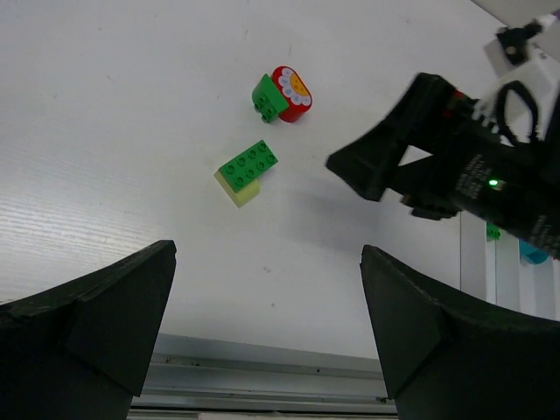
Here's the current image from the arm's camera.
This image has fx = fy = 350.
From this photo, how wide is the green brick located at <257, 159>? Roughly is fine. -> I'd say 3 centimetres.
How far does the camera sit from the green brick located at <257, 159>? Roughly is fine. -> The camera is 38 centimetres from the green brick located at <257, 159>.
